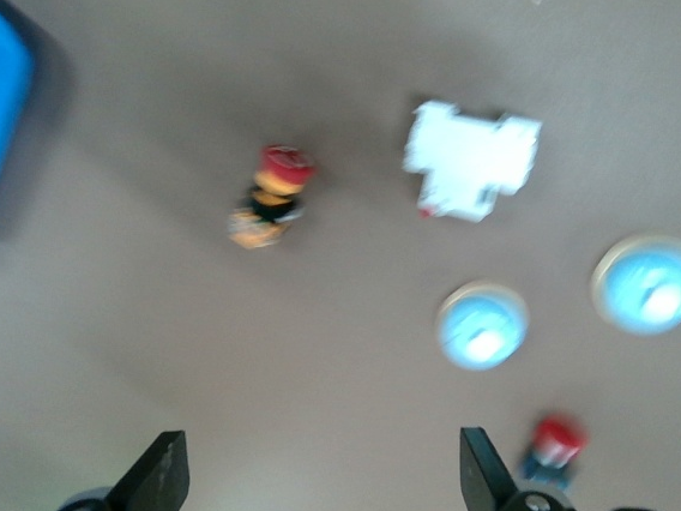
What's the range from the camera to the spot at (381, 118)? The spot at (381, 118) is at a depth of 33.5 cm.
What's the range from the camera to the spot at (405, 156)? The spot at (405, 156) is at a depth of 34.0 cm.
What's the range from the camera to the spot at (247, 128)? The spot at (247, 128) is at a depth of 36.1 cm.
